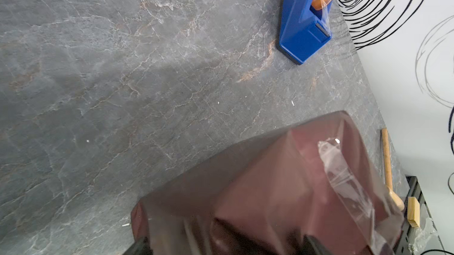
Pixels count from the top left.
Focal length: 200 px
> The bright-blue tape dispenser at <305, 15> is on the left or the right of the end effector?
Right
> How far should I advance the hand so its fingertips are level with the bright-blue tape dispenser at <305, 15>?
Around 285mm
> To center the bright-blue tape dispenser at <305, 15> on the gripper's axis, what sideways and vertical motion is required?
120mm right, then 94mm up
